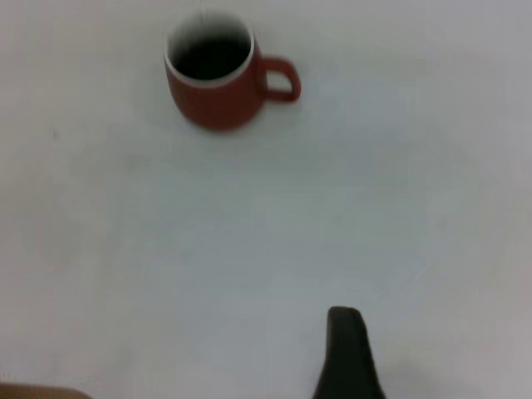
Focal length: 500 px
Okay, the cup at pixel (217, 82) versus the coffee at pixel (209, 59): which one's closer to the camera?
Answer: It looks like the cup is nearer.
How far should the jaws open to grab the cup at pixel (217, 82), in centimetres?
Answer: 9.4 centimetres or so.
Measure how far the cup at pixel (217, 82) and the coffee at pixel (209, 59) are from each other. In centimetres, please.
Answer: About 8.3 centimetres apart.
